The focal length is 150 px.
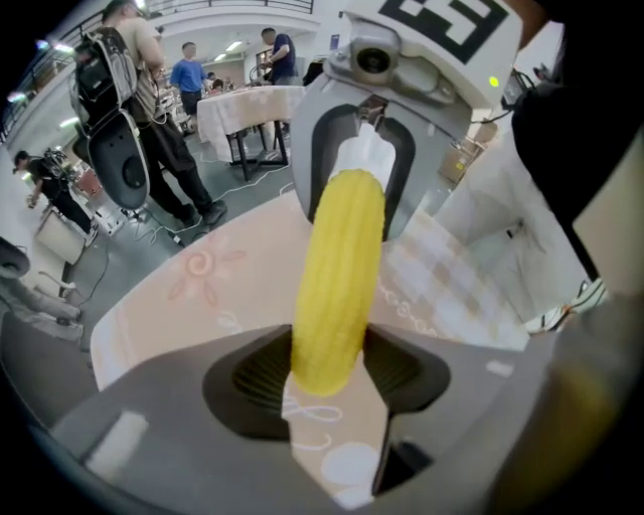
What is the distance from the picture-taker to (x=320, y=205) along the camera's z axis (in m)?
0.099

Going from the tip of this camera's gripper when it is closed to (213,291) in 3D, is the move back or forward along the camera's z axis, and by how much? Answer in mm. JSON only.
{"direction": "forward", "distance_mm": 32}

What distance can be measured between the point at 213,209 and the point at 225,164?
904 millimetres

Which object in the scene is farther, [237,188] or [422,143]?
[237,188]

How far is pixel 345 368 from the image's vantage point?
94 mm

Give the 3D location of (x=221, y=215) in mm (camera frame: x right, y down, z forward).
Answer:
(-756, -276, 995)

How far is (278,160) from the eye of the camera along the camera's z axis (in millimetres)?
1429

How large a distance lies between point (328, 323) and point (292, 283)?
0.077 meters

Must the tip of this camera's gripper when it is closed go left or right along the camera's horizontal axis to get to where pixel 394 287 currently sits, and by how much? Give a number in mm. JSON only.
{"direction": "right", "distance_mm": 78}

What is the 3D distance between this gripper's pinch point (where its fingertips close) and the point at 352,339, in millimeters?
20

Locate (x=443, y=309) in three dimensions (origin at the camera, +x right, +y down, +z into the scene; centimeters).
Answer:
(15.4, 7.3, 15.7)

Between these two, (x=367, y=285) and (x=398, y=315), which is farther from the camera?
(x=398, y=315)

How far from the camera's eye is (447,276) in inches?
7.24

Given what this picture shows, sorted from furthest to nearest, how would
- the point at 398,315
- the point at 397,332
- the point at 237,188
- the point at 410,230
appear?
the point at 237,188 > the point at 410,230 > the point at 398,315 > the point at 397,332

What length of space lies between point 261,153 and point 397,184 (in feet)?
6.382

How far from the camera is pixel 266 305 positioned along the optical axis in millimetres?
143

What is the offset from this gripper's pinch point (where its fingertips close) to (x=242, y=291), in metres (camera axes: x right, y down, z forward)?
(-0.094, -0.012, 0.037)

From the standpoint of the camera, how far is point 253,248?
17.4cm

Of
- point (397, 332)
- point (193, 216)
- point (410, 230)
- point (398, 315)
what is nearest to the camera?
point (397, 332)

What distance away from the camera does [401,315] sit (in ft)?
0.497

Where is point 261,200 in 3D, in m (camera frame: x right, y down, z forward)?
(-0.508, -0.428, 1.158)

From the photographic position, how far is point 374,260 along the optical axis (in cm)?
8.9

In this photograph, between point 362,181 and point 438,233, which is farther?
point 438,233

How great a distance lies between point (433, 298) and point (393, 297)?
59mm

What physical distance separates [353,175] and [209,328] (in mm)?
188

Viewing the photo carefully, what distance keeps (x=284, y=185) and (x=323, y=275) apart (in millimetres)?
1382

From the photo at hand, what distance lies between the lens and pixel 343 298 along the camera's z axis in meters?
0.094
